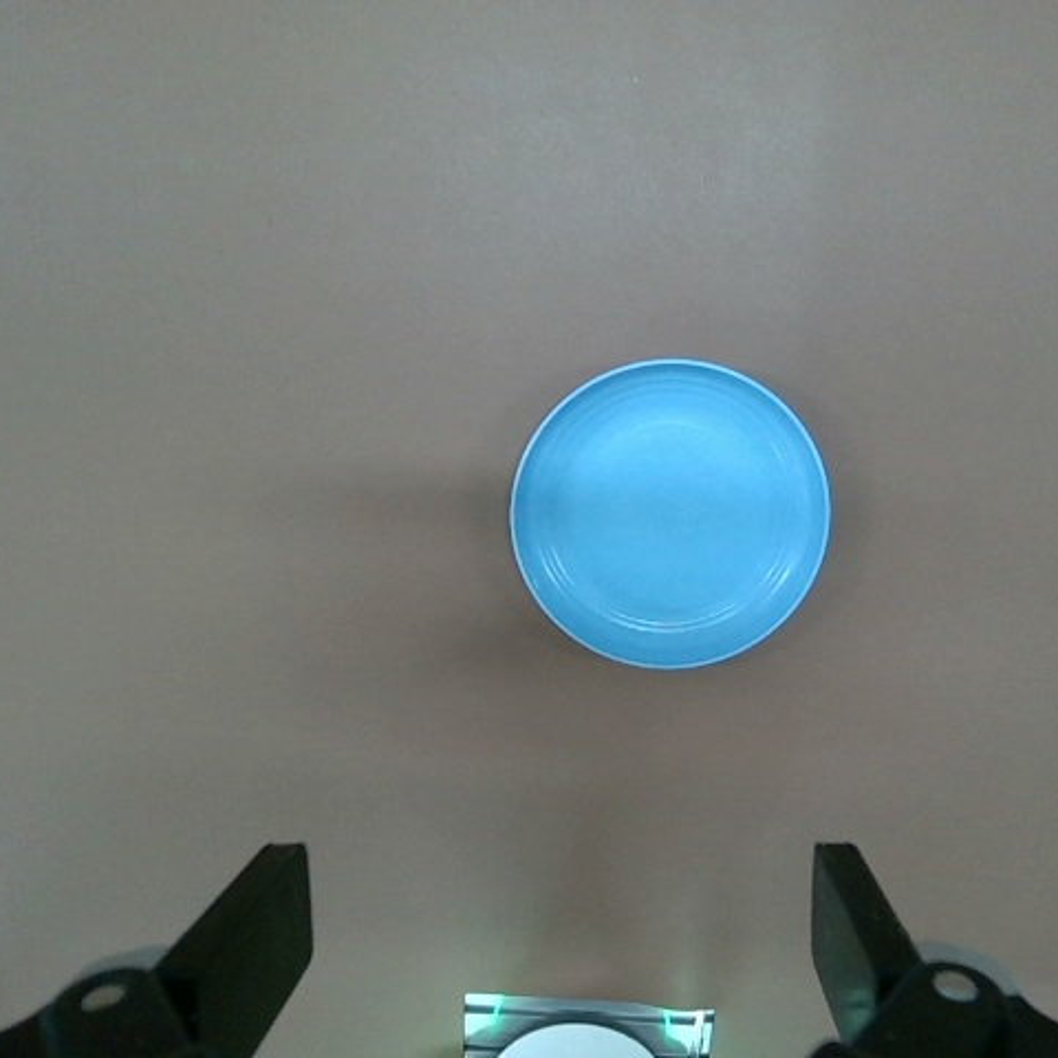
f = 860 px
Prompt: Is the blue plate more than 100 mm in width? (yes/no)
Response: Yes

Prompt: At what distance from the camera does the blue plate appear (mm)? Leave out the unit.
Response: 541

